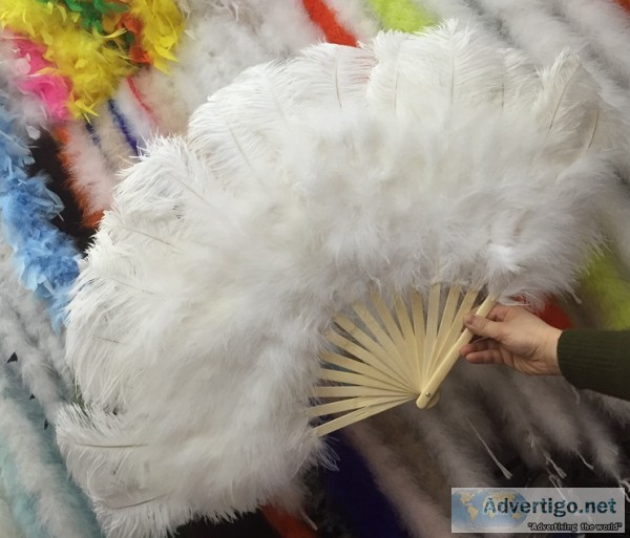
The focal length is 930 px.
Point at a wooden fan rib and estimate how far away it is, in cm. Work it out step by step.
Position in the image: (449, 359)
Opposite edges: (418, 406), (490, 297)
Size in the image = sqrt((490 - 418)**2 + (406 - 297)**2) = 131 px
Real size ~ 17.5 cm
Depth = focal length * real size / size in the image = 930 * 17.5 / 131 = 124.2 cm
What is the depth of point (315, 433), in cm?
127.1
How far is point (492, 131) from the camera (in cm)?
121.5
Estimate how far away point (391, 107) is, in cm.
123.4
